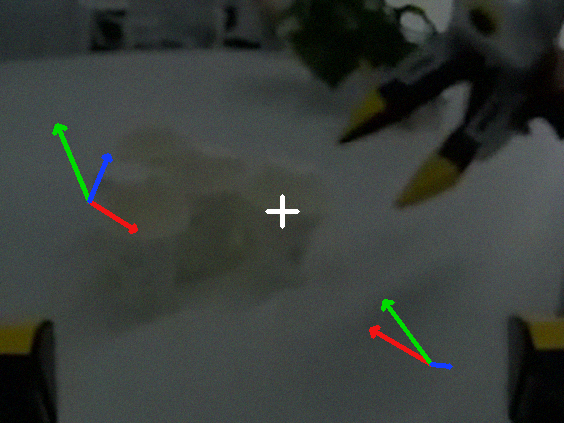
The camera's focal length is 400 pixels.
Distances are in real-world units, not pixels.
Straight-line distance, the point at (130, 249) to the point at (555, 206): 70.9 cm.
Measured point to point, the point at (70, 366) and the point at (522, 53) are 37.0 cm apart.
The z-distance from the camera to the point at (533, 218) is 56.4 cm.
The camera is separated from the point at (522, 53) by 21.4 cm.
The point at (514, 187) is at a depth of 66.6 cm.
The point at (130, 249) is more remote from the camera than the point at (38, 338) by 15.8 cm.
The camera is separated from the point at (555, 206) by 61.7 cm.
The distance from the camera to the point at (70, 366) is 23.4 cm.
